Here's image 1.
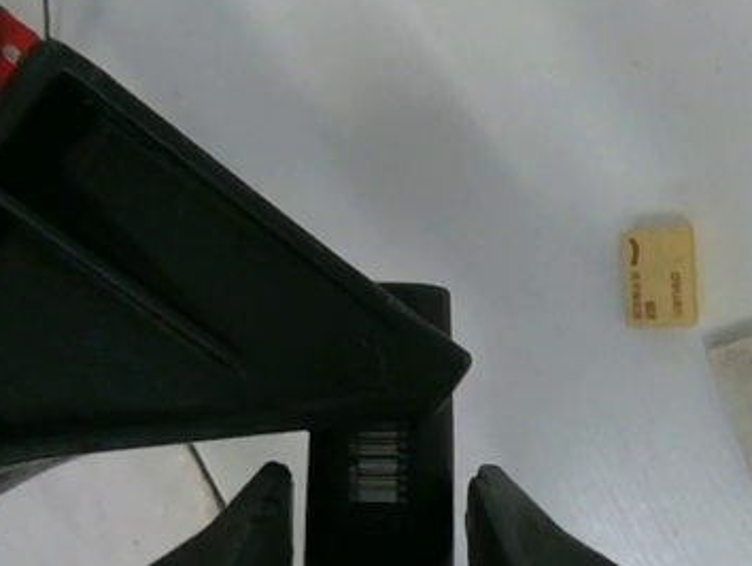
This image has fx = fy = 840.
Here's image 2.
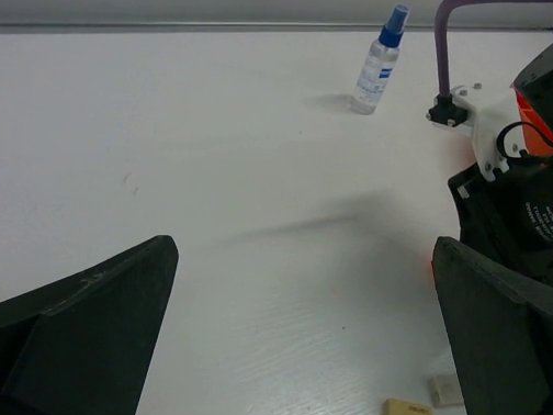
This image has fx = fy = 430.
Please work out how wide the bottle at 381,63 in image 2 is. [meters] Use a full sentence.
From the image, the width of the bottle at 381,63 in image 2 is estimated at 0.030 meters.
